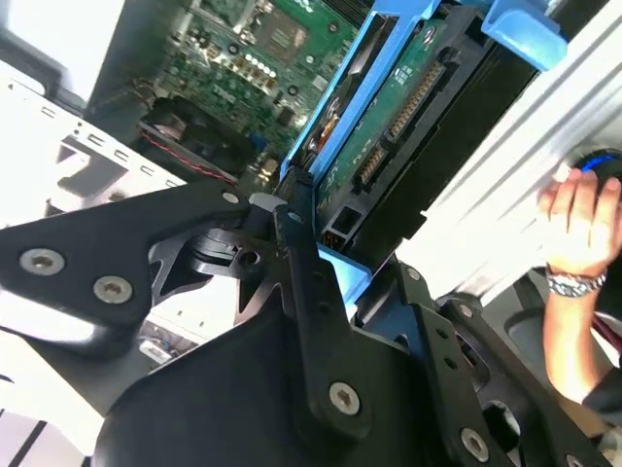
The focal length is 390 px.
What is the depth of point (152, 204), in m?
0.091
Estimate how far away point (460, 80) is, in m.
0.105
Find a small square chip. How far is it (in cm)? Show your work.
Location: (282, 36)
Edges: (263, 24), (300, 48)
Size in pixels = √((300 - 263)² + (48 - 24)²) = 44 px
Actual size ≈ 4.3 cm
Depth = focal length × actual size / size in pixels = 390 × 4.3 / 44 = 38.1 cm
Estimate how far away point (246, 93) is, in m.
0.416
